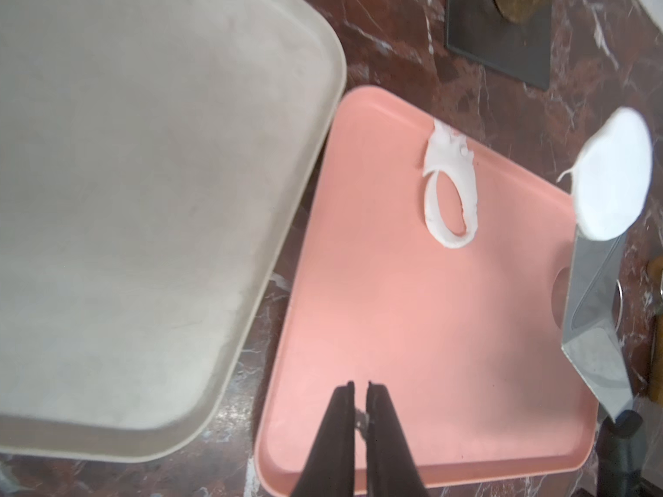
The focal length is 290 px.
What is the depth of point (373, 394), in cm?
8.7
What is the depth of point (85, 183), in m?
0.150
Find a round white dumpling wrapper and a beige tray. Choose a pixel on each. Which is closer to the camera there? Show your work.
Round white dumpling wrapper: pixel (611, 171), depth ≈ 13.8 cm
Beige tray: pixel (140, 101), depth ≈ 16.0 cm
Compare the depths: 13.8 < 16.0
Answer: round white dumpling wrapper
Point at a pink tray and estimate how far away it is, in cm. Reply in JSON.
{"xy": [432, 321], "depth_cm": 24.5}
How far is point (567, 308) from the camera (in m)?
0.156
